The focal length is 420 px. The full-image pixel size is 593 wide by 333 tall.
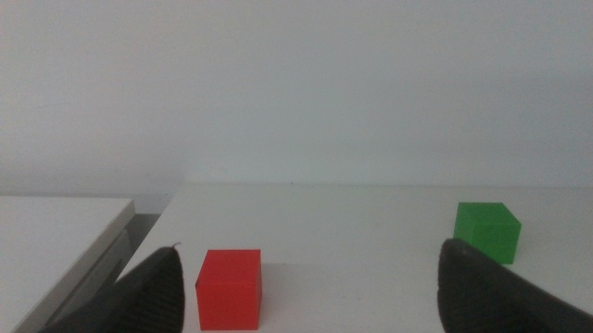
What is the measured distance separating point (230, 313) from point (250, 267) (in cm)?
4.1

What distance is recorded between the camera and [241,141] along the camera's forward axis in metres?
0.638

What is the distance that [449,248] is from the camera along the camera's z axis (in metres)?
0.109

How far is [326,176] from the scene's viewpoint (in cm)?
65.8

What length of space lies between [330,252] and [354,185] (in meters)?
0.185

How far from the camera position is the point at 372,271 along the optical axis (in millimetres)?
450

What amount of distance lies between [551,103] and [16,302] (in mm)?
696

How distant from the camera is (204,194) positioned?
627 mm

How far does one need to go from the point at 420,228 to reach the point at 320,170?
18.8 cm

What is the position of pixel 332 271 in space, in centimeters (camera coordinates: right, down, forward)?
(3.3, 11.1, 45.0)

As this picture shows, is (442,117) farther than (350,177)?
No

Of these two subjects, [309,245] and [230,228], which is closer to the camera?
[309,245]

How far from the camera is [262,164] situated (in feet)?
2.137

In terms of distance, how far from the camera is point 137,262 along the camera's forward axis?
0.472 m

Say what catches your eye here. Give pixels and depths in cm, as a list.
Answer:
- red cube (228,289): 34.6 cm
- green cube (486,230): 44.1 cm

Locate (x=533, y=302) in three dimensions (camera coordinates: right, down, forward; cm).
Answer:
(4.5, 2.6, 8.1)

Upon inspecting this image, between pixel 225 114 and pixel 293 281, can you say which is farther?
pixel 225 114

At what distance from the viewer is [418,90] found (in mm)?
598
